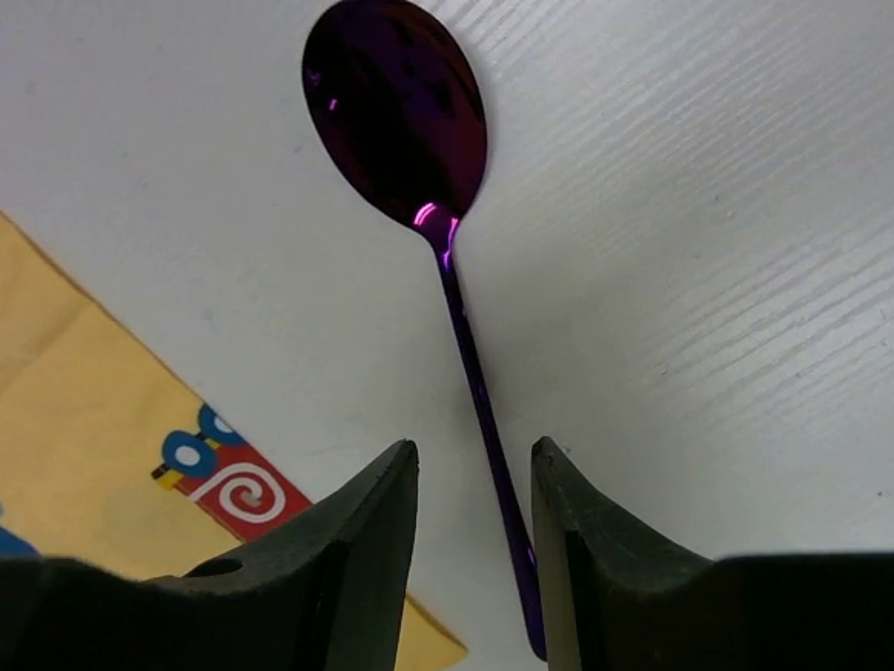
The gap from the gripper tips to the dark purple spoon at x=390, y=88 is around 9.0 cm.
